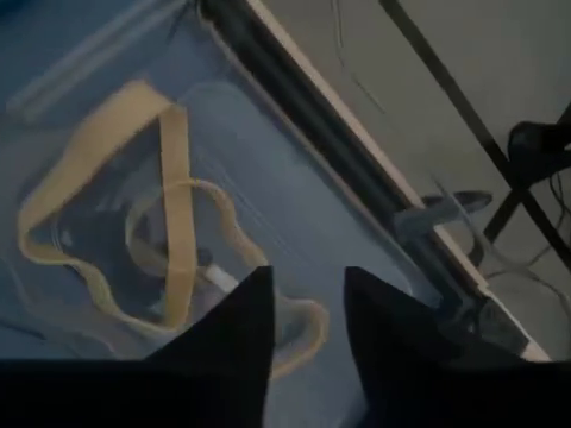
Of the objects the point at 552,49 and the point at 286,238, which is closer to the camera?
the point at 286,238

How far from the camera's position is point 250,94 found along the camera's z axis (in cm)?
24.8

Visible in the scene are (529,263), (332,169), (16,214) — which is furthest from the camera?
(529,263)

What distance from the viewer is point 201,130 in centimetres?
23.3

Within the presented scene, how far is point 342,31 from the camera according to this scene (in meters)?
1.31

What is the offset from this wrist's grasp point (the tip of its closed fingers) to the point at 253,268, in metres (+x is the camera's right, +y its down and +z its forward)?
(-0.028, 0.015, 0.133)

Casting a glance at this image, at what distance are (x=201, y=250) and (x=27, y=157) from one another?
104 millimetres

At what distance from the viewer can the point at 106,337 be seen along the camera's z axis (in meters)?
0.21

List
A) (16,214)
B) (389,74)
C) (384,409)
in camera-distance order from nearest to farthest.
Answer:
(384,409) < (16,214) < (389,74)

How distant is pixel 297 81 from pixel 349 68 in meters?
1.17

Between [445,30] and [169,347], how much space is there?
171.9 cm

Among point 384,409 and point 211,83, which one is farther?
point 211,83

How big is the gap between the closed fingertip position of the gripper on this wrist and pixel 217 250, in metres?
0.13

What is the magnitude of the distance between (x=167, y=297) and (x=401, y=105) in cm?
135.3

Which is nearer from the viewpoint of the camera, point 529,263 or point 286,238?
point 286,238

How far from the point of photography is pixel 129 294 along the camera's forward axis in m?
0.21

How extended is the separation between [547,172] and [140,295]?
1.81 meters

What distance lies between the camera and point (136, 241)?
0.21 m

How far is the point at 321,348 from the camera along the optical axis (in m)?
0.26

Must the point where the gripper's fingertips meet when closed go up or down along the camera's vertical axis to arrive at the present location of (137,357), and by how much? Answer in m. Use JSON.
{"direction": "down", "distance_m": 0.062}

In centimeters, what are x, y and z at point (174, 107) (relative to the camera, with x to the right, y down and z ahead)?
(-6.5, -6.2, 22.5)

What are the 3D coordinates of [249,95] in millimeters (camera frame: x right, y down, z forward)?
(-23, -76, 247)

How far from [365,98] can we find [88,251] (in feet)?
4.17

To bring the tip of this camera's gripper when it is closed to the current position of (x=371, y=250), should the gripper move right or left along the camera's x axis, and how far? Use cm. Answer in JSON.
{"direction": "right", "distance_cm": 5.4}

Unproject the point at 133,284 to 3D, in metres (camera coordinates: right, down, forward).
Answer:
(-0.085, 0.039, 0.213)

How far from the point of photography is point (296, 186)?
0.26 metres

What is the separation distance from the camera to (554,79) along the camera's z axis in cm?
173.6
